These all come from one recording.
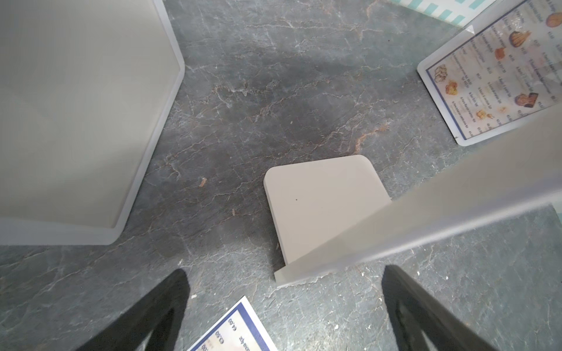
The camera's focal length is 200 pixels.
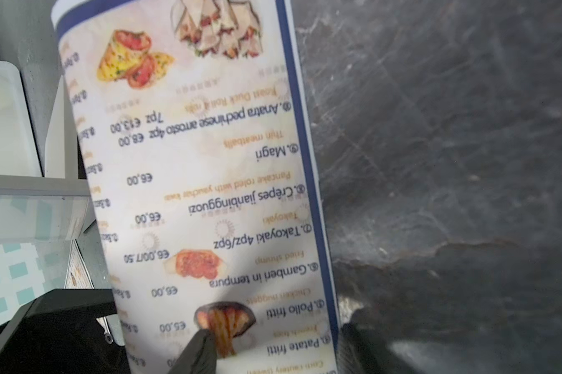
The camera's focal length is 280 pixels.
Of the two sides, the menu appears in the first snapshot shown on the right.
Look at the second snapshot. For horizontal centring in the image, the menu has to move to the right.
